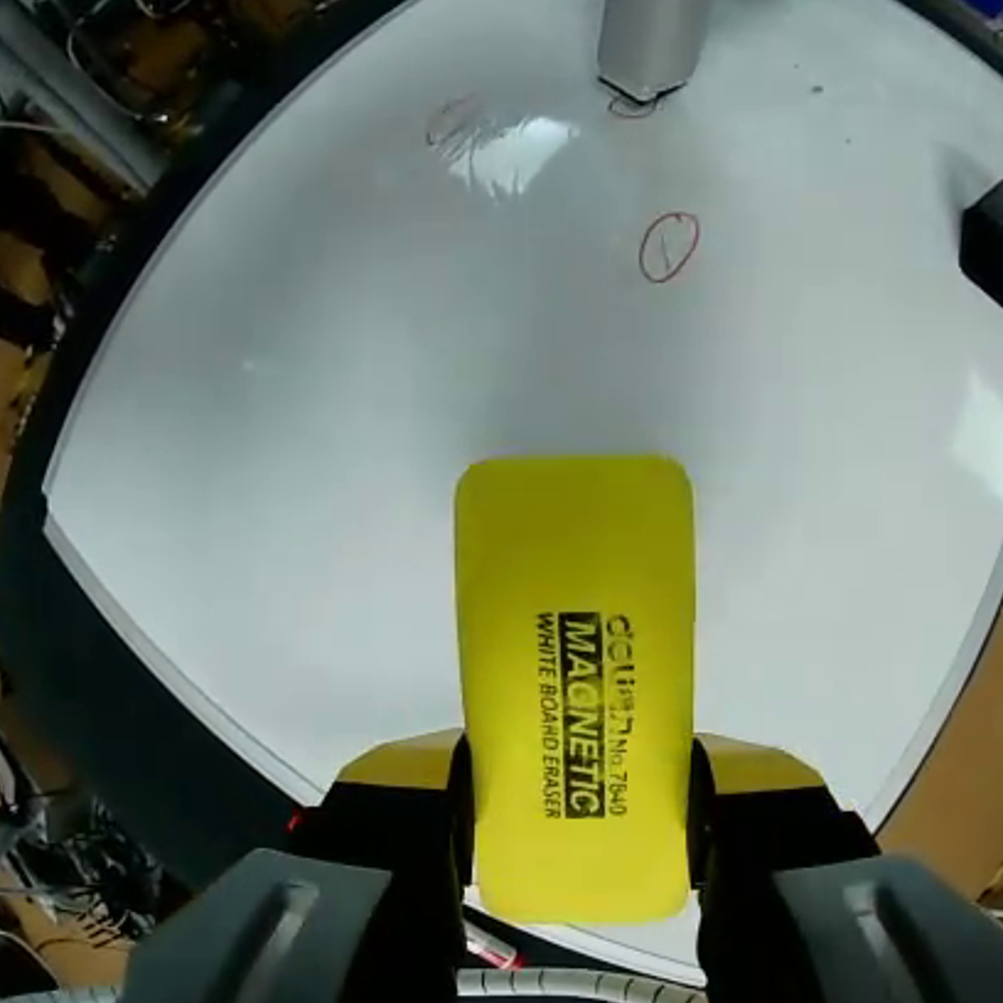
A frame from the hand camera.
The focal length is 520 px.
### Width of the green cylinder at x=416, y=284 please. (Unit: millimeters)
green cylinder not visible

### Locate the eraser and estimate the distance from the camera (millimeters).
x=574, y=581, 96 millimetres

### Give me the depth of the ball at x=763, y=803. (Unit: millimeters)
no ball in view

